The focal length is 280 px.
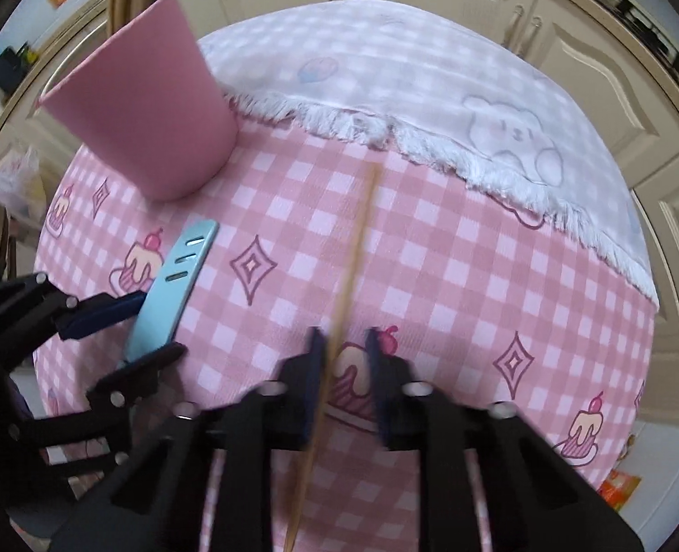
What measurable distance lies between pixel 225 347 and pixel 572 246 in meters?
0.209

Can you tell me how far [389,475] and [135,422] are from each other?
0.153m

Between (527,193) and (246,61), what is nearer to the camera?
(527,193)

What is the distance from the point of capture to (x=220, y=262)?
138 millimetres

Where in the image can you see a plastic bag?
(12, 178)

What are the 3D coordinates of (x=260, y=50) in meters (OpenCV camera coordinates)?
(-0.068, -0.189, 0.172)

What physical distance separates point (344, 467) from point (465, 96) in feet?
0.776

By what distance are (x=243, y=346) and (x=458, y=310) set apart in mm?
107

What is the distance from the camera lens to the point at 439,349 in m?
0.124

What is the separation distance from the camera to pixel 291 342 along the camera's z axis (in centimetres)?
12.9

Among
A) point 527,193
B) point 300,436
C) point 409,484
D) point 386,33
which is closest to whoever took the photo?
point 300,436

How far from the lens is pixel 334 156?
0.146m

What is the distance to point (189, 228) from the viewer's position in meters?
0.143

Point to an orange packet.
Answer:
(614,491)

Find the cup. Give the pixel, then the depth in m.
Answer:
(148, 111), 0.084 m

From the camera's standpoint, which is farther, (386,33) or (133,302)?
(386,33)

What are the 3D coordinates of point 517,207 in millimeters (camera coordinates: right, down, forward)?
(102, -39, 134)

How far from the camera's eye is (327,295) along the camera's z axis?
0.132 meters

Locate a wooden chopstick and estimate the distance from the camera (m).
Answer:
(356, 251), 0.135 m

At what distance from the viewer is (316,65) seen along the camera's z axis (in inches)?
6.35

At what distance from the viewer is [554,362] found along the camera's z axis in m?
0.116

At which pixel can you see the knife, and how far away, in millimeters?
[175,287], 133 millimeters
